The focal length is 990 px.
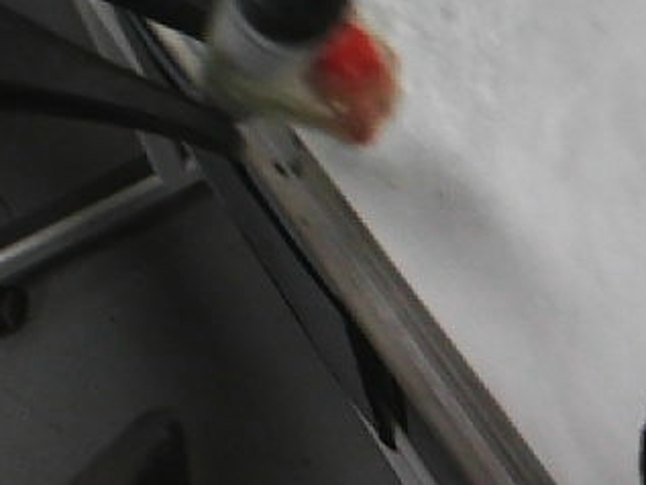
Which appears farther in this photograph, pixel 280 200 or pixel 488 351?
pixel 280 200

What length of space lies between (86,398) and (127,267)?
0.172 meters

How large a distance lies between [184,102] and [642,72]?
0.328ft

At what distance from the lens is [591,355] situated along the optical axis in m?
0.227

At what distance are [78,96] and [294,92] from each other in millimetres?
58

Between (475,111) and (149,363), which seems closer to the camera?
(475,111)

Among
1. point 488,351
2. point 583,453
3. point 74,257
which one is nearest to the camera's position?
point 583,453

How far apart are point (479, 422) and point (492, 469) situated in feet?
0.039

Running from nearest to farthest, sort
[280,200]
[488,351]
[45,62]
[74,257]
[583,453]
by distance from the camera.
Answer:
[45,62] < [583,453] < [488,351] < [280,200] < [74,257]

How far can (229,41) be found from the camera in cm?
14.1

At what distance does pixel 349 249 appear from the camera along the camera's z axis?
0.286 metres

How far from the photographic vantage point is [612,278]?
222 mm

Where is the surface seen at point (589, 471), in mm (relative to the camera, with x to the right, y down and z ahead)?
(62, 53, 229)

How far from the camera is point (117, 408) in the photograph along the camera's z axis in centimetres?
125.3

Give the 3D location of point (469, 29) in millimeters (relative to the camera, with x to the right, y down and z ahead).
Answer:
(38, -55, 253)

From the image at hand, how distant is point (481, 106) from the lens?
0.822 feet

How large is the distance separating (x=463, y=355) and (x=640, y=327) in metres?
0.054

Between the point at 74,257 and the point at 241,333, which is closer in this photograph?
the point at 241,333

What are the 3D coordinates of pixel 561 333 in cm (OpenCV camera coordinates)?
(5.7, 2.2, 23.3)

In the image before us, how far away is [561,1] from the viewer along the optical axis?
9.09 inches

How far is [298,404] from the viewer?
3.907ft

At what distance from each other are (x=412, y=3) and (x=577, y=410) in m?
0.117

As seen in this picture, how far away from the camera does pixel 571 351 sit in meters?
0.232
